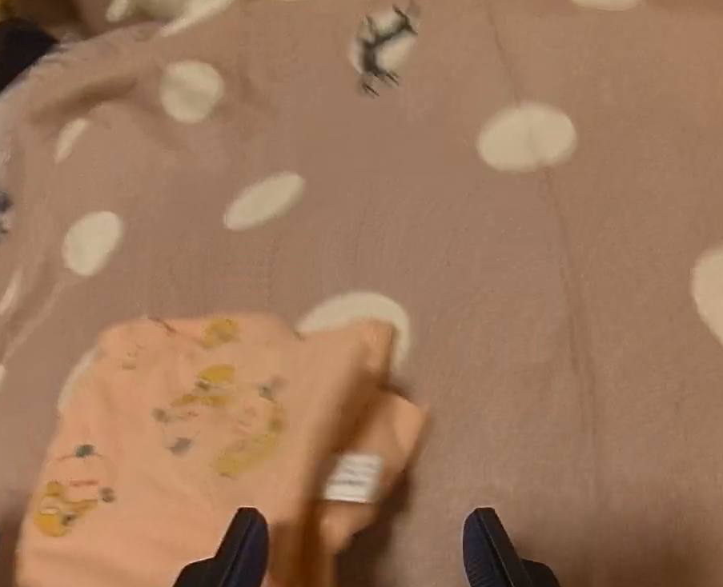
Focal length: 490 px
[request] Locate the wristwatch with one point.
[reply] I'd need a view that shows the wristwatch, and this one doesn't.
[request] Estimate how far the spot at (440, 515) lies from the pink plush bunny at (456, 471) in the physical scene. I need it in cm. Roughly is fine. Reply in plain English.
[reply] I can't tell, because I don't see any pink plush bunny.
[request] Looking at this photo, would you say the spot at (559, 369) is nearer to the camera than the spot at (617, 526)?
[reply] nope
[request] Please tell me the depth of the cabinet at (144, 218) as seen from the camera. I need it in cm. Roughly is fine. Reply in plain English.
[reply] The camera can't see the cabinet from here.
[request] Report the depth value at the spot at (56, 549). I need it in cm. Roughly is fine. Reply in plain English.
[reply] The camera is 17 cm from the spot at (56, 549).
